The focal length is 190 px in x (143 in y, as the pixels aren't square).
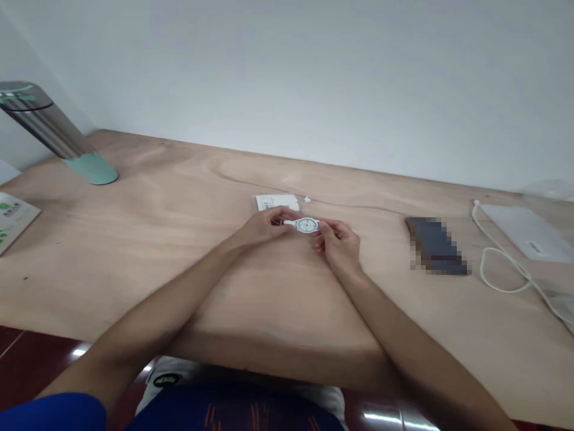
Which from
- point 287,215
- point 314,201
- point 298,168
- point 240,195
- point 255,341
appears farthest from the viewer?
point 298,168

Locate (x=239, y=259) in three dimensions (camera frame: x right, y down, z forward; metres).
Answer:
(-0.089, 0.106, 0.335)

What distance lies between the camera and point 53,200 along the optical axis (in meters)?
0.327

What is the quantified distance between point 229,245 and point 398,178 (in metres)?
0.555

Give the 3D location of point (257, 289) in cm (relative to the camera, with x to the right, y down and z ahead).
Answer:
(-5.0, 16.3, 31.1)

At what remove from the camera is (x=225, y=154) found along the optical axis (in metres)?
0.527

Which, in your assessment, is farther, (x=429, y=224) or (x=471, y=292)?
(x=429, y=224)

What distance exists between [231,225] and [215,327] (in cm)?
22.0

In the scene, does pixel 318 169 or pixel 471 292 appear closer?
pixel 471 292

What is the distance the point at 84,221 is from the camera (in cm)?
31.7

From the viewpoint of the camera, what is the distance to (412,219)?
0.484 m

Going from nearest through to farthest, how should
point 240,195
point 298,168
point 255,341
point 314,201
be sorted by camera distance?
point 255,341 < point 240,195 < point 314,201 < point 298,168

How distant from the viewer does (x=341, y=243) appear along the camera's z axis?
1.085 feet

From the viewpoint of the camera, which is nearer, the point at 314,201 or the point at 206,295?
the point at 206,295

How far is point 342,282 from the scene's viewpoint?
333 millimetres

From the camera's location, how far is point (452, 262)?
0.428 metres

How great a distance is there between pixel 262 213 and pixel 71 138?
15.16 inches

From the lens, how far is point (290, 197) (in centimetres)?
44.7

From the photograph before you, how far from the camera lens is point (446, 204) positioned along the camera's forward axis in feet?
1.894

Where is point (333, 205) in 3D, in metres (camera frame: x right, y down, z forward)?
(0.110, -0.032, 0.482)

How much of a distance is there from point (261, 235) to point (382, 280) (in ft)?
0.835

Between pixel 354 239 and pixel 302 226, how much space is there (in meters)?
0.094

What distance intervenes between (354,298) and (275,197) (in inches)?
11.55
